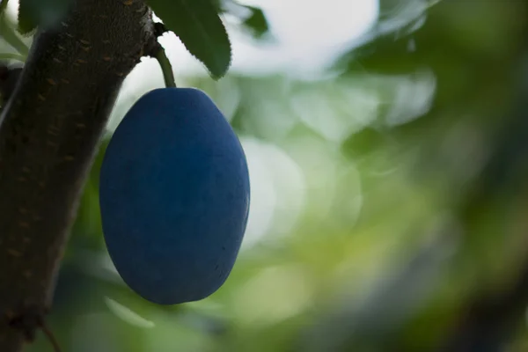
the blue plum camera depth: 24 cm.
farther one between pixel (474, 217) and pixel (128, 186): Pixel (474, 217).
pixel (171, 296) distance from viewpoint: 24 cm.
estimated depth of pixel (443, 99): 34 cm.
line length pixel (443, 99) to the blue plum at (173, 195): 13 cm.
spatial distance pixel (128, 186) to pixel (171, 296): 3 cm.
